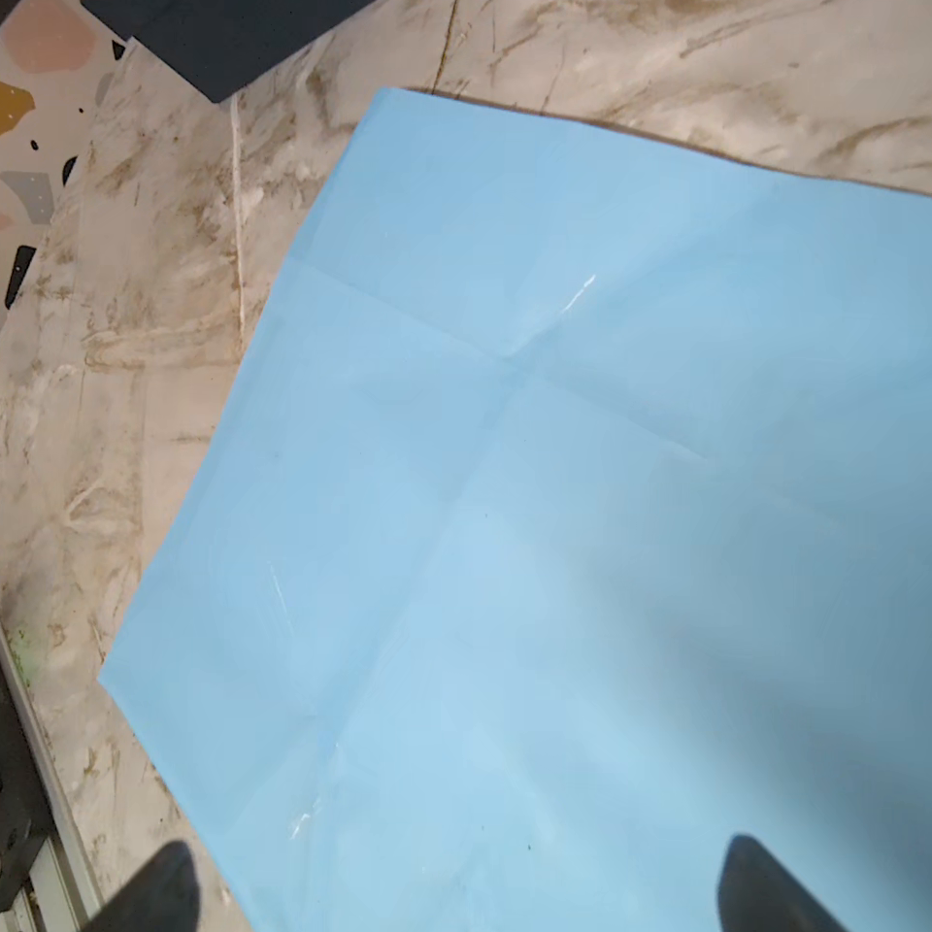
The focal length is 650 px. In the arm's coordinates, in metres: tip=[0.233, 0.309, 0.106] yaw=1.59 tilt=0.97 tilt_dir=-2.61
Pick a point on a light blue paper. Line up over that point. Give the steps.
Light blue paper: pixel (857, 523)
Spot straight below the gripper: (657, 817)
Gap right in the image ~ 0.054 m
Gap up in the image ~ 0.061 m
Image right, in the arm's axes = (cos(yaw), sin(yaw)) = (cos(1.59), sin(1.59)) = (-0.019, 1.000)
Image up, in the arm's axes = (-sin(yaw), cos(yaw)) = (-1.000, -0.019)
Move = gap right * image right + gap up * image up = 0.054 * (-0.019, 1.000) + 0.061 * (-1.000, -0.019) = (-0.062, 0.053) m
New position = tip + move = (0.233, 0.309) + (-0.062, 0.053) = (0.171, 0.362) m
Distance to move = sqrt((-0.062)**2 + 0.053**2) = 0.082 m
Lined up before moving (within 0.02 m)? 0.082 >= 0.02, so no
